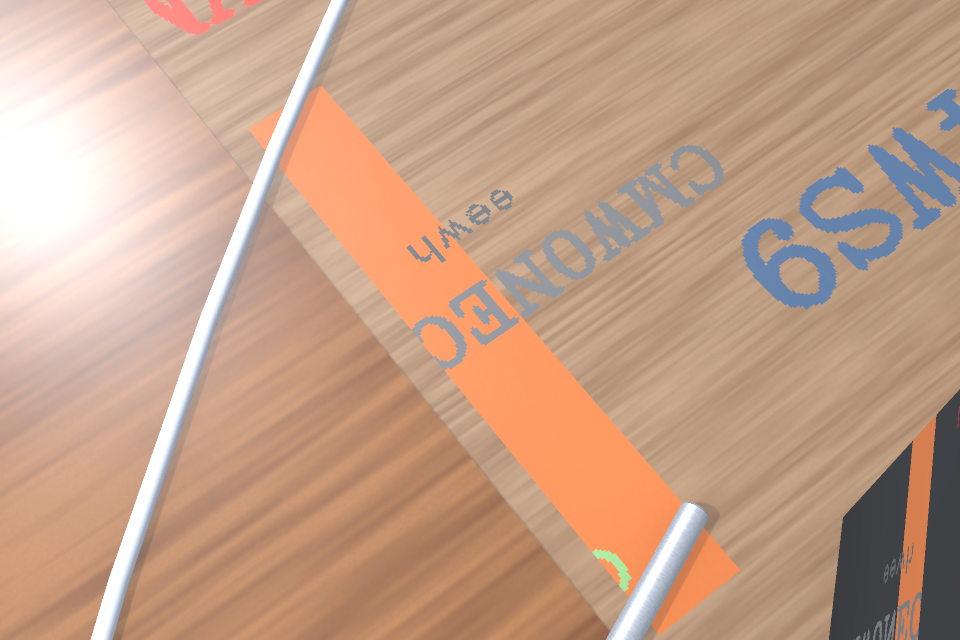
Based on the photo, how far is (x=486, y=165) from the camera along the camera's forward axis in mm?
253

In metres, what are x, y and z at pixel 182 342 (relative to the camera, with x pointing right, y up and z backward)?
(-0.059, -0.004, -0.234)

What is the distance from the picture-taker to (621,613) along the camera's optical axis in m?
0.206

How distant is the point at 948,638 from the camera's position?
14.5cm

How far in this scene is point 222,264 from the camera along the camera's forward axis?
23.8cm

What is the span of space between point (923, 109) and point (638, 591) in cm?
12.9

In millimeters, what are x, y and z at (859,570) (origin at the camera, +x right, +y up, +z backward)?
(64, -42, -196)

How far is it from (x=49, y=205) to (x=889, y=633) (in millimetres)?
184

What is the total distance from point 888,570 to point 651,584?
0.043m

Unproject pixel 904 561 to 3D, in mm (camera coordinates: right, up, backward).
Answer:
(62, -35, -171)

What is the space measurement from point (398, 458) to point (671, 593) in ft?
0.184

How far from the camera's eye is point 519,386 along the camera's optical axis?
0.230m

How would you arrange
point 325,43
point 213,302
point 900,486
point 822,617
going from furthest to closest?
point 325,43 > point 213,302 > point 822,617 > point 900,486

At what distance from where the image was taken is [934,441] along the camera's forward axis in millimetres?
170

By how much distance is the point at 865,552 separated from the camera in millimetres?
195

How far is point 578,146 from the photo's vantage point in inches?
10.05

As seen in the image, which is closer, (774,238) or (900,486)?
(900,486)

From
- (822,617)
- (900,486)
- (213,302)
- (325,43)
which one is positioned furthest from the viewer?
(325,43)

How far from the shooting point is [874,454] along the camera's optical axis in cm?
22.3

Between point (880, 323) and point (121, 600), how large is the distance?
155 millimetres

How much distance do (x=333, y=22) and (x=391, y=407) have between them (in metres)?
0.095

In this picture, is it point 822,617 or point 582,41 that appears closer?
point 822,617
